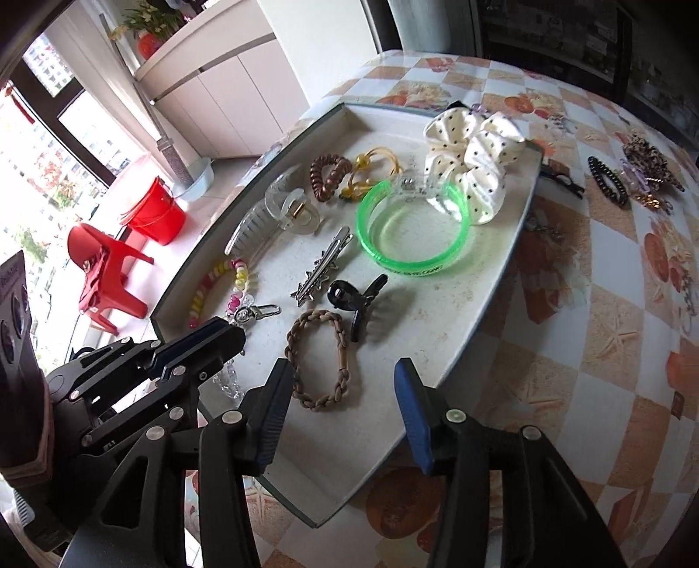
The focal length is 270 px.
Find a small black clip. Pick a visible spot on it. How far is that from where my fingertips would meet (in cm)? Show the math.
Where the fingertips would meet: pixel (344, 372), depth: about 12.9 cm
Small black clip: pixel (343, 294), depth: about 15.6 cm
Forward = object depth - fingertip depth = 15.6 - 12.9 = 2.7 cm
Right of the fingertips: about 0.0 cm
Down from the fingertips: about -3.8 cm
Total distance = sqrt(forward^2 + right^2 + down^2) = sqrt(2.7^2 + 0.0^2 + (-3.8)^2) = 4.7 cm
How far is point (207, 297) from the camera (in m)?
0.218
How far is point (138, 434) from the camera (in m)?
0.073
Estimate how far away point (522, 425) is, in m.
0.118
